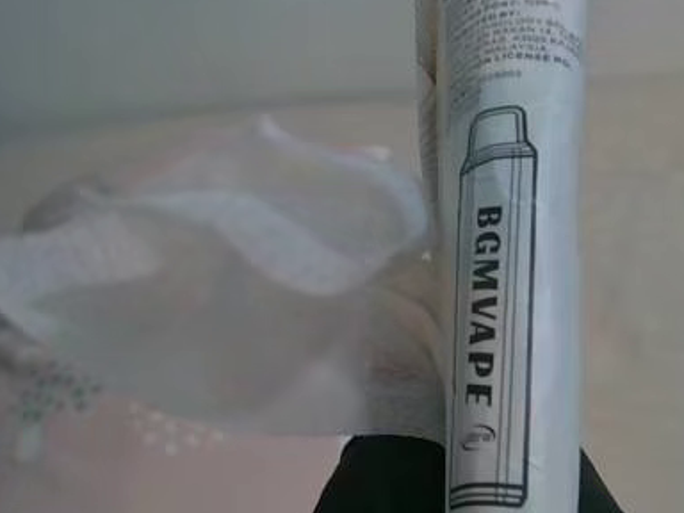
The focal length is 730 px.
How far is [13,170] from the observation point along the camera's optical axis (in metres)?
0.893

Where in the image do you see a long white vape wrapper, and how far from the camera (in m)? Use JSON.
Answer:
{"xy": [508, 214], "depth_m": 0.073}

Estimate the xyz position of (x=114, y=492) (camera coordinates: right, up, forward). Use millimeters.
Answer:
(-115, -120, 369)

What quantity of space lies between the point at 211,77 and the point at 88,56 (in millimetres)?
150

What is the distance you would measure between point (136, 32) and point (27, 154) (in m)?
0.202

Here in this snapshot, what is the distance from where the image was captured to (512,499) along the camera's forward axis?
0.061 meters

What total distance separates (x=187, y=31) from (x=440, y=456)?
927mm

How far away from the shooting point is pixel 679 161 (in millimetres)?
897

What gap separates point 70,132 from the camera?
95.7cm

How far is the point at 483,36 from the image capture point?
0.288 ft

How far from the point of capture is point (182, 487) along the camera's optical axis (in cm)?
37.1

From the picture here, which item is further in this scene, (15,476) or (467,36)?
(15,476)

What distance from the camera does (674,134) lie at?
94.9 centimetres

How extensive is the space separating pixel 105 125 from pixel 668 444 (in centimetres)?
76.7

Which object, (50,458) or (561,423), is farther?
(50,458)

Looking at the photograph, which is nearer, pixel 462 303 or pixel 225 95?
pixel 462 303

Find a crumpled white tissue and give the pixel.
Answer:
[207,305]

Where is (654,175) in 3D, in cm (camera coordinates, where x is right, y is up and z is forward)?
(38.1, 9.8, 87.6)

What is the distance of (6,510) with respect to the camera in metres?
0.373
